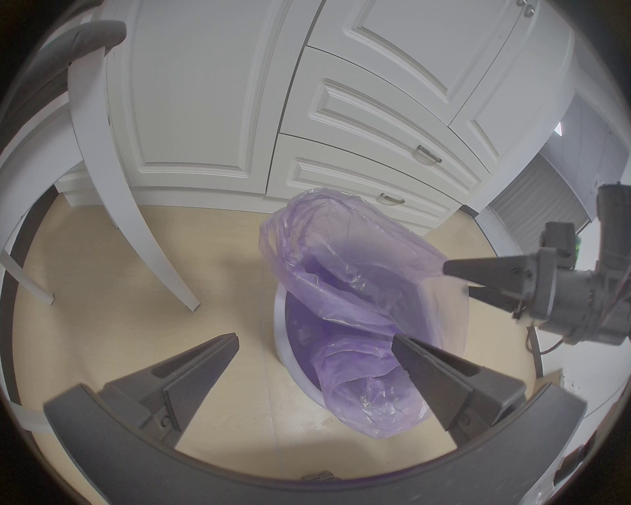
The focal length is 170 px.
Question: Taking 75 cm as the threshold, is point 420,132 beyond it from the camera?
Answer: no

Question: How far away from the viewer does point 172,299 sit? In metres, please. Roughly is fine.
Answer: 0.30 m

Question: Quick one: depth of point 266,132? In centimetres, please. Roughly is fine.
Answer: 31 cm

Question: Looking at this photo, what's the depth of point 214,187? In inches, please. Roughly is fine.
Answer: 16 in

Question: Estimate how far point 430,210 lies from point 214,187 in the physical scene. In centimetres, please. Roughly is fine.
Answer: 78 cm

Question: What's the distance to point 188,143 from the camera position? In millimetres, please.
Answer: 284 mm

